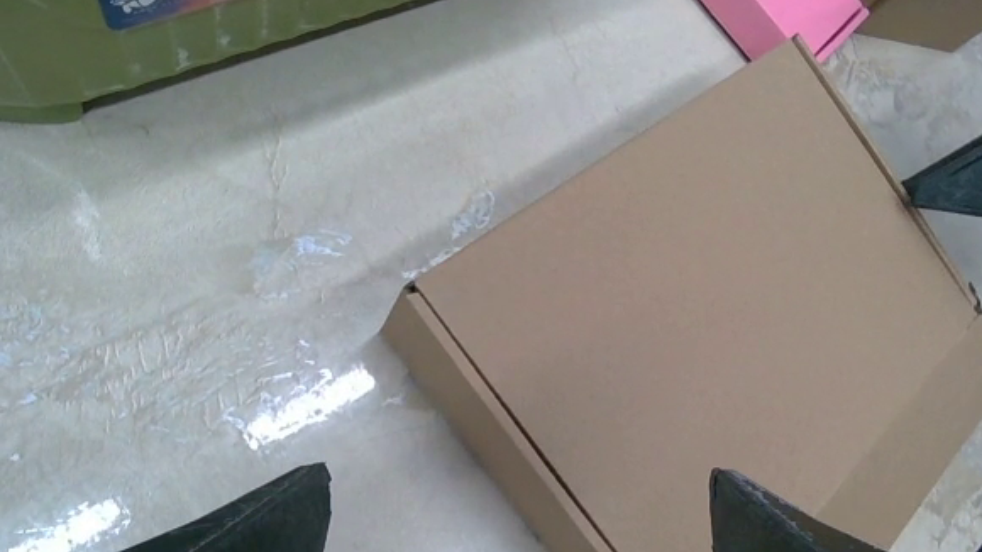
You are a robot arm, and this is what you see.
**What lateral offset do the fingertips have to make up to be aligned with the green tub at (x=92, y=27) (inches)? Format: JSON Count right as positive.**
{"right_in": -5.4}

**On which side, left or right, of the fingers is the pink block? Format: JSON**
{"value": "right"}

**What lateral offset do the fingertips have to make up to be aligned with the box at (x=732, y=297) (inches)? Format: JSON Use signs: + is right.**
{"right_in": 3.5}

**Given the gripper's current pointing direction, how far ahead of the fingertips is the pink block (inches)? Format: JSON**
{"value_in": 13.5}

